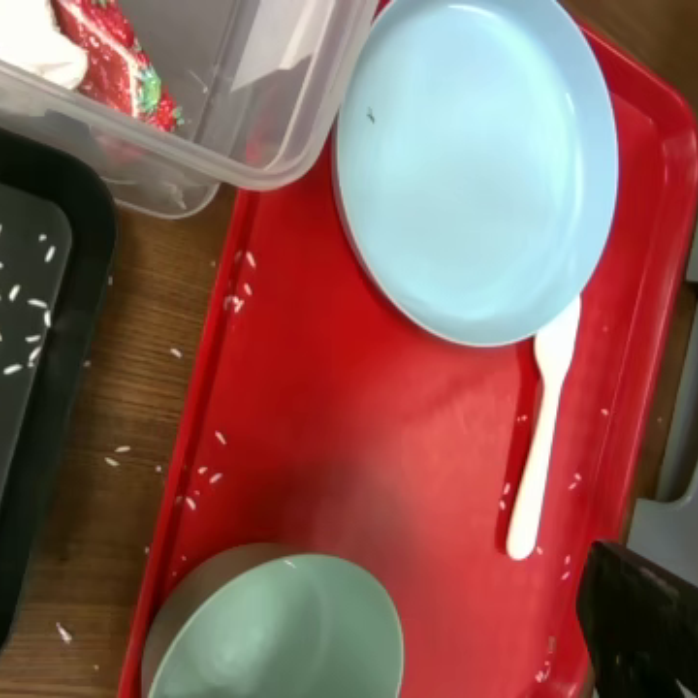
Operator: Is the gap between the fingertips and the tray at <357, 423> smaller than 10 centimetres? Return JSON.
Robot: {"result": false}
